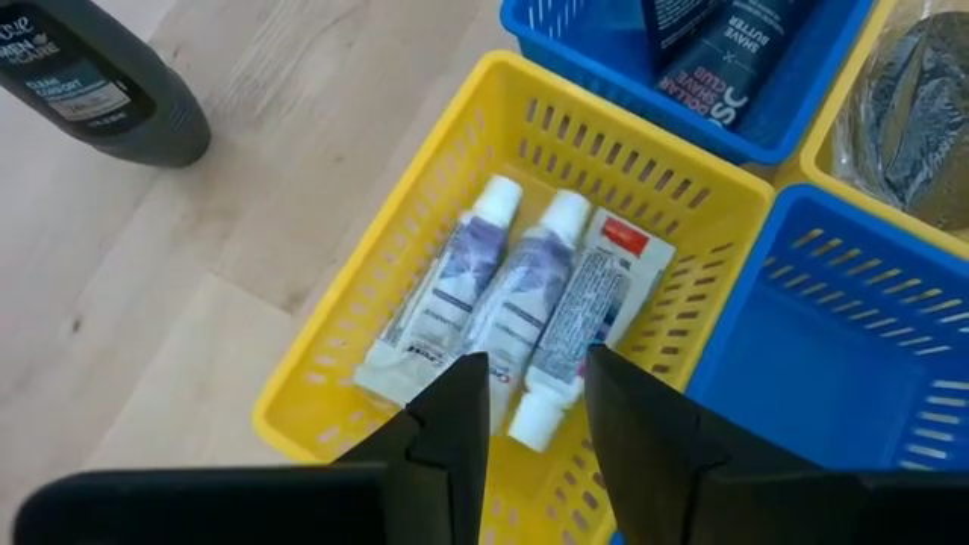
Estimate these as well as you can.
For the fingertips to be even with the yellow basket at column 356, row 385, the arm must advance 72 mm.
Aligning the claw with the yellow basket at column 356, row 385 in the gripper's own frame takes 63 mm to the left and 51 mm down.
